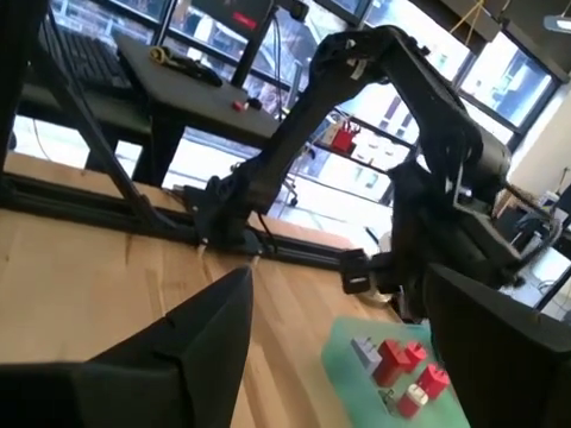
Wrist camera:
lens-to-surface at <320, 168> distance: 141.5 inches
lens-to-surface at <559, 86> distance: 141.4 inches
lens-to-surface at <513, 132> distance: 150.5 inches
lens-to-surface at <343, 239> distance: 39.2 inches
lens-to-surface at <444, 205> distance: 13.6 inches
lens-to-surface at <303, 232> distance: 36.3 inches
